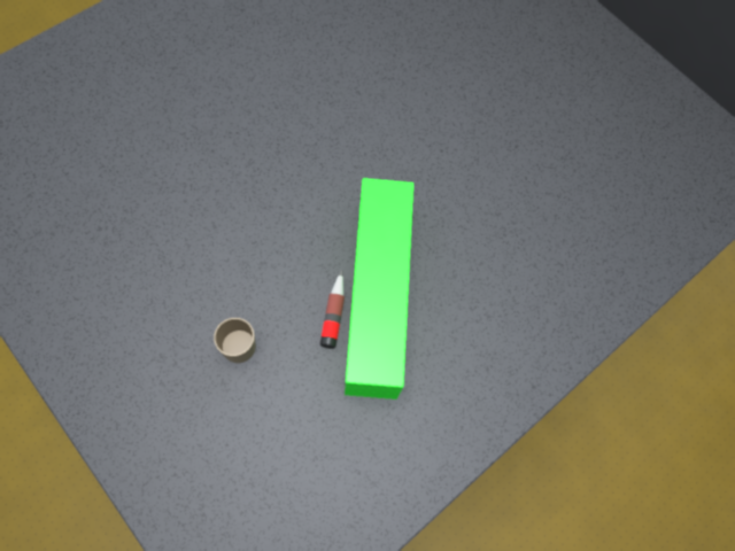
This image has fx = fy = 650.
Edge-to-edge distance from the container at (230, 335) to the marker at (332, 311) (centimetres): 6.8 centimetres
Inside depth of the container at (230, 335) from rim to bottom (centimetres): 3.6 centimetres
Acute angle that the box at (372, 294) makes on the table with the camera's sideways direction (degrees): 86 degrees
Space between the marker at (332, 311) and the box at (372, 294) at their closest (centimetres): 0.8 centimetres
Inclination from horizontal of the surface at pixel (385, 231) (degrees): 0 degrees
